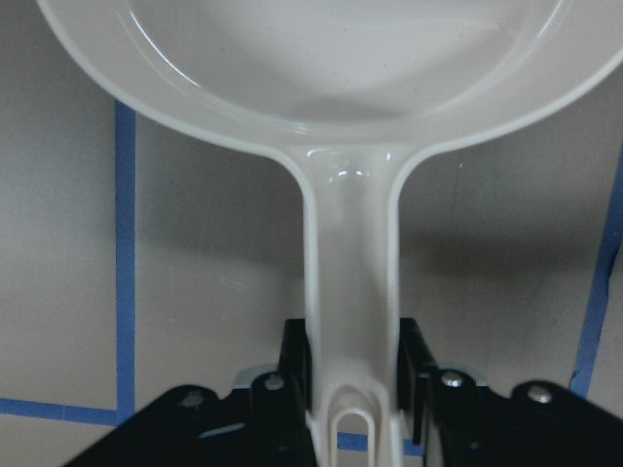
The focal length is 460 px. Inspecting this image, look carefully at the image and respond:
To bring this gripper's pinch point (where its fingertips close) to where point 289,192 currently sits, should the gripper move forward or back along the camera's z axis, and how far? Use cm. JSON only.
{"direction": "forward", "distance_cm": 6.1}

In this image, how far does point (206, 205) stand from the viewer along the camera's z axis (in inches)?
8.73

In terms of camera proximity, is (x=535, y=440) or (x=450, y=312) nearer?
(x=535, y=440)

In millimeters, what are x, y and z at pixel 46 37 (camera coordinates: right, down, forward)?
(-126, -90, 210)

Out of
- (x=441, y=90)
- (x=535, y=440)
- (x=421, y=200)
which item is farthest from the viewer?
(x=421, y=200)

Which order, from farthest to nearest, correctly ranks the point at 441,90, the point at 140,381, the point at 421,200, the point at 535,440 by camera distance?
the point at 140,381, the point at 421,200, the point at 441,90, the point at 535,440

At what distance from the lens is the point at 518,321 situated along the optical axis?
22.8 cm

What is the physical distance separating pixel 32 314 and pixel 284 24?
0.192 m

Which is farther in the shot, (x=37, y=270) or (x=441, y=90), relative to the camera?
(x=37, y=270)

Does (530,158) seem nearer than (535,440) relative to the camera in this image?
No

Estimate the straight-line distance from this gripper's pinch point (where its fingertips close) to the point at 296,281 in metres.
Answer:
0.073

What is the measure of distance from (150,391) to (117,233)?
0.086 metres

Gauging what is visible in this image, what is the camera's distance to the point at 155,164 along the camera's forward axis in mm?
219

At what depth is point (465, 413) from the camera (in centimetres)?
9.5

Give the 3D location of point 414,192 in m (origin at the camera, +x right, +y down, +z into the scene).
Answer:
(0.045, -0.019, 0.218)

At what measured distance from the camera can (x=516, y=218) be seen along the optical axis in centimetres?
21.8

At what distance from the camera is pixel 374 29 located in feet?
0.621

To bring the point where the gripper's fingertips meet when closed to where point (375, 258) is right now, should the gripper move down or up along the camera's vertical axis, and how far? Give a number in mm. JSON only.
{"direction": "up", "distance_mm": 30}

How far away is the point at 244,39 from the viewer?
0.191 m

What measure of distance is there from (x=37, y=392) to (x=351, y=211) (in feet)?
0.685

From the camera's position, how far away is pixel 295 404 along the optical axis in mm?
103

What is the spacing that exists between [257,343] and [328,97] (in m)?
0.127

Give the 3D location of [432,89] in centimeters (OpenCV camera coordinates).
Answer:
(4.8, -6.1, 19.3)

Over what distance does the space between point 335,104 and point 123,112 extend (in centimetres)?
10.1

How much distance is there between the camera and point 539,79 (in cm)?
17.0

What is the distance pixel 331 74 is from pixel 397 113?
0.033 meters

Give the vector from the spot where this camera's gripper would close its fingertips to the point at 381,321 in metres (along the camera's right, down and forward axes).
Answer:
(0.008, -0.010, -0.013)
